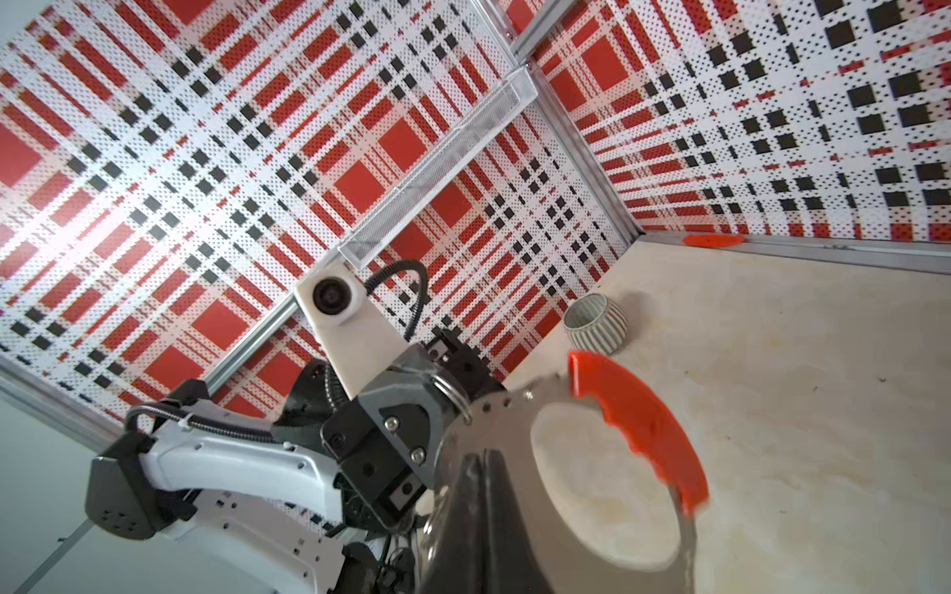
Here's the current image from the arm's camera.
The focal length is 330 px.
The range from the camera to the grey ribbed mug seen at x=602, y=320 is 54 centimeters.
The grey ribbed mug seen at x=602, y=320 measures 10 centimeters across.
